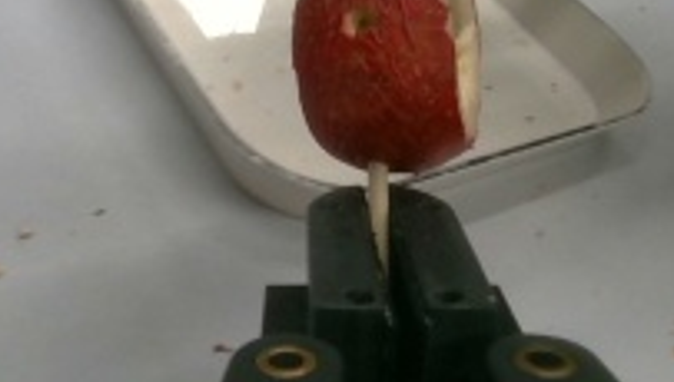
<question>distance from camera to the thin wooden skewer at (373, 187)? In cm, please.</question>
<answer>9.5 centimetres</answer>
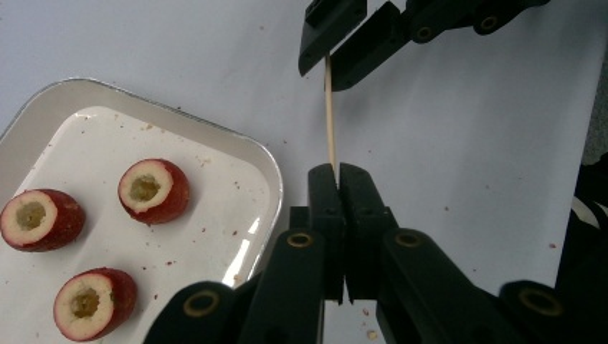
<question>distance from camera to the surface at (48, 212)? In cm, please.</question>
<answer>14.3 centimetres</answer>
